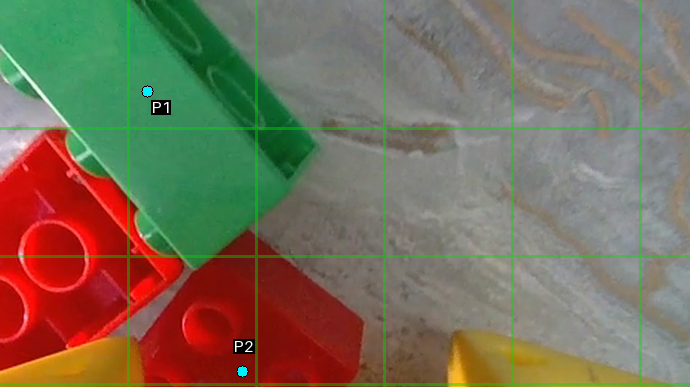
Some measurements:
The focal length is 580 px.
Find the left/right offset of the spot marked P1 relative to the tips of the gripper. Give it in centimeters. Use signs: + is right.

-2.0

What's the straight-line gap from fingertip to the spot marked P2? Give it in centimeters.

1.1

